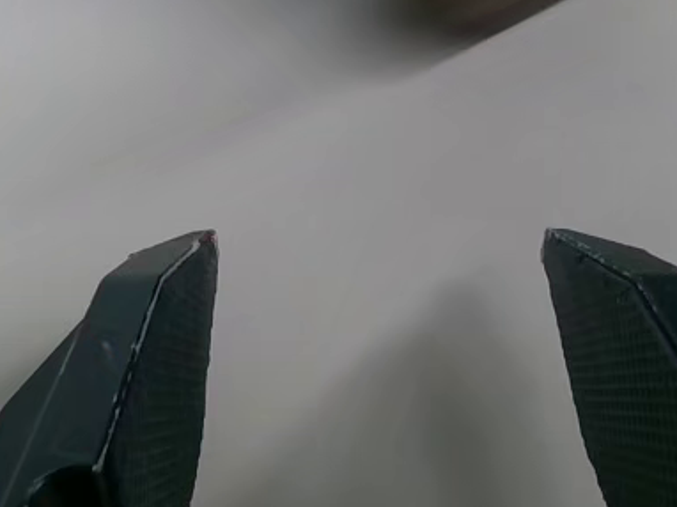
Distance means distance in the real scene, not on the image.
Measured point to point, point [417, 350] and point [312, 468] are 1 inch apart.
Between point [564, 266] and point [312, 458], the distance is 2 inches.
The direct distance between point [389, 101] and point [606, 341] works out to 3 inches.
The z-distance from the camera to point [389, 101] is 6 inches.
